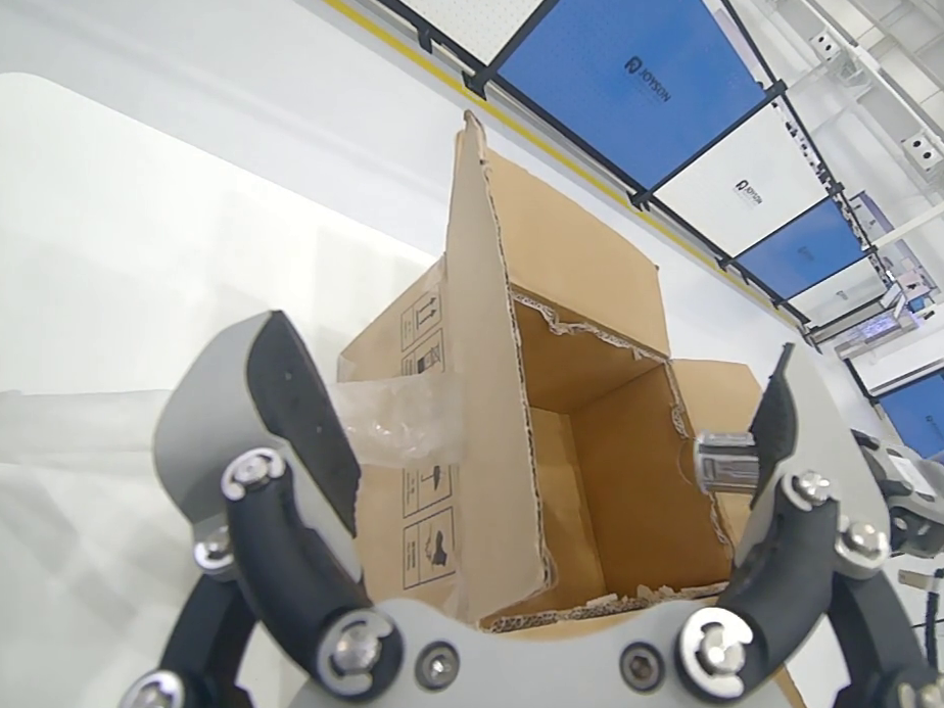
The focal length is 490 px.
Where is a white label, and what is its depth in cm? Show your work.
Position in the image: (903, 467)
Endpoints: (895, 455), (925, 495)
Size in pixels = sqrt((925 - 895)**2 + (495 - 455)**2) = 50 px
True size ~ 3.0 cm
Depth = focal length * true size / size in pixels = 490 * 3.0 / 50 = 29.4 cm
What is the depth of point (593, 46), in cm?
239.0
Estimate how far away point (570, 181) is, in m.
2.723
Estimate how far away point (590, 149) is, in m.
2.934
